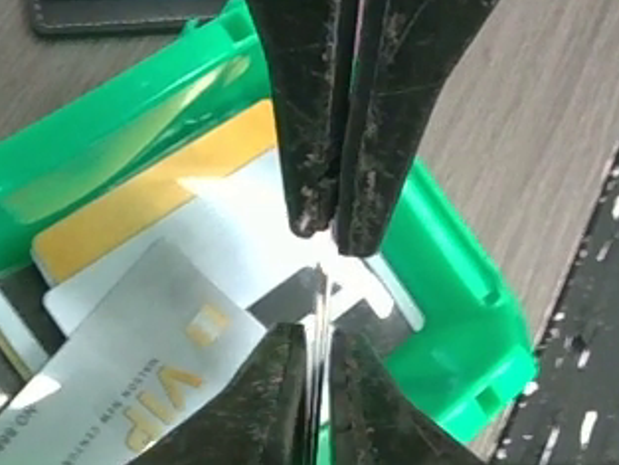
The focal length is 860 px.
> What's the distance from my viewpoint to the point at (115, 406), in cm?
Roughly 22.9 centimeters from the viewpoint.
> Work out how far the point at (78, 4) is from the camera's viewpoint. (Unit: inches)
Looks like 10.6 inches.
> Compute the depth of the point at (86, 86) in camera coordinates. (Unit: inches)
It's about 10.7 inches away.
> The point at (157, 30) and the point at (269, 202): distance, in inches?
That's roughly 2.8 inches.
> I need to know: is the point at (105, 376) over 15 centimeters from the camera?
yes
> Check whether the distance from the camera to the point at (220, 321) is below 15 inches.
yes
